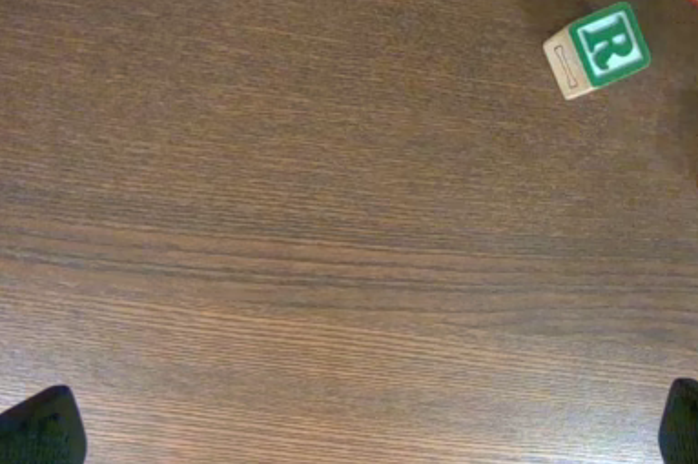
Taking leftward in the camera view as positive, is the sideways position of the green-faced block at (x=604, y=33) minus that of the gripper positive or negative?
negative
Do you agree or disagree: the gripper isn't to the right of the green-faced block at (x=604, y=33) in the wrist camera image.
agree
